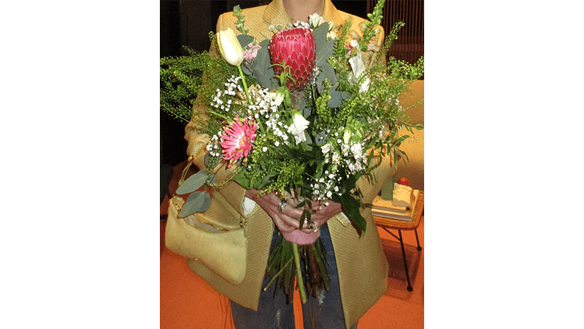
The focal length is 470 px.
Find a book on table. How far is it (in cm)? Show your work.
Location: (396, 207)
Edge pixels: (371, 210), (415, 205)
Apparent span = sqrt((415 - 371)**2 + (210 - 205)**2) = 44 px
Actual span ~ 21.2 cm
Distance from the camera = focal length * actual span / apparent span = 470 * 21.2 / 44 = 226.5 cm
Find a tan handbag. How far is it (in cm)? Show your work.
Location: (209, 239)
Edge pixels: (168, 209), (245, 267)
Apparent span = sqrt((245 - 168)**2 + (267 - 209)**2) = 96 px
Actual span ~ 22.2 cm
Distance from the camera = focal length * actual span / apparent span = 470 * 22.2 / 96 = 108.7 cm
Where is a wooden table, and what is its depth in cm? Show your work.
Location: (404, 227)
Edge pixels: (407, 290), (420, 191)
Apparent span = sqrt((420 - 407)**2 + (290 - 191)**2) = 100 px
Actual span ~ 47.6 cm
Distance from the camera = focal length * actual span / apparent span = 470 * 47.6 / 100 = 223.7 cm
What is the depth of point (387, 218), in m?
2.24
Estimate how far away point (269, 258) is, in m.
1.09
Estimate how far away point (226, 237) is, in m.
1.08
